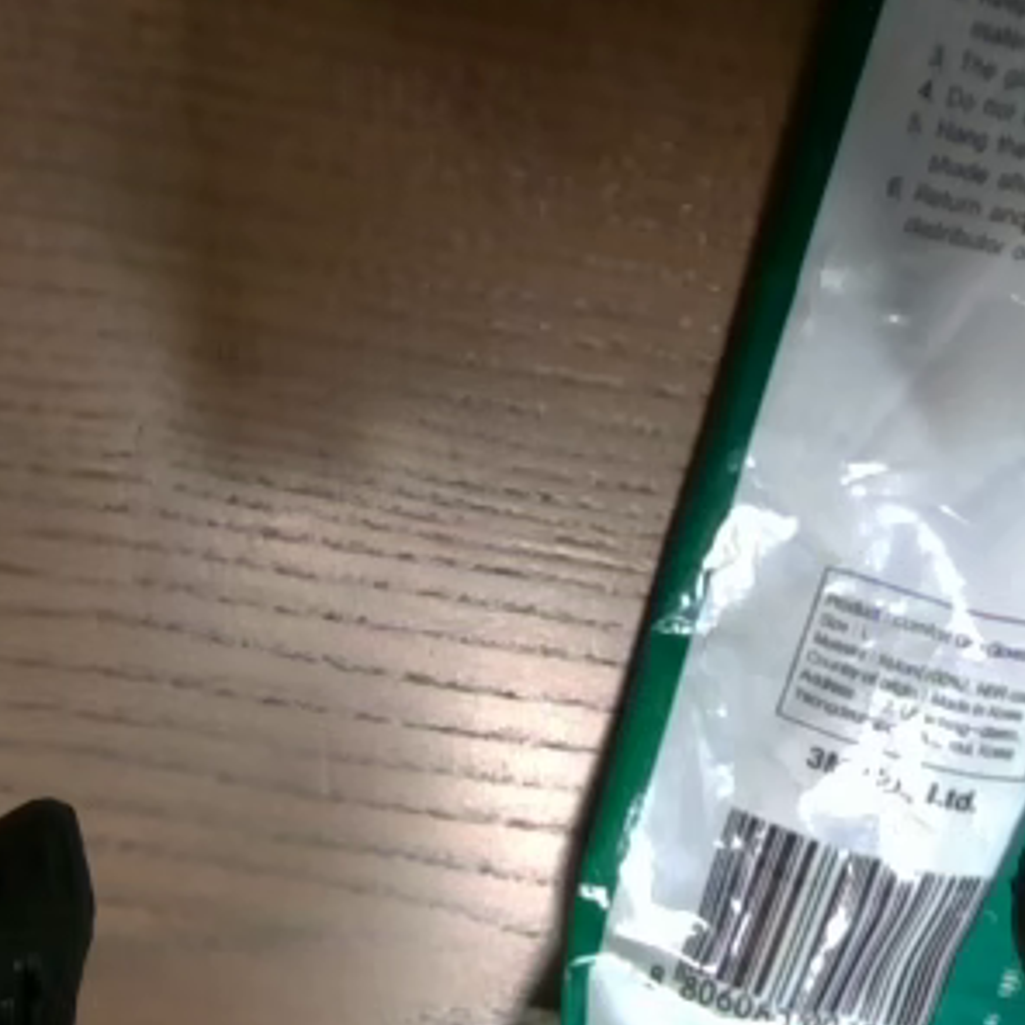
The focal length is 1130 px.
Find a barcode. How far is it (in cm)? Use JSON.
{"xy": [829, 936], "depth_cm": 15.2}
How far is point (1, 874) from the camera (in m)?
0.084
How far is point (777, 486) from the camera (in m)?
0.135
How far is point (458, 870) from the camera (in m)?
0.161
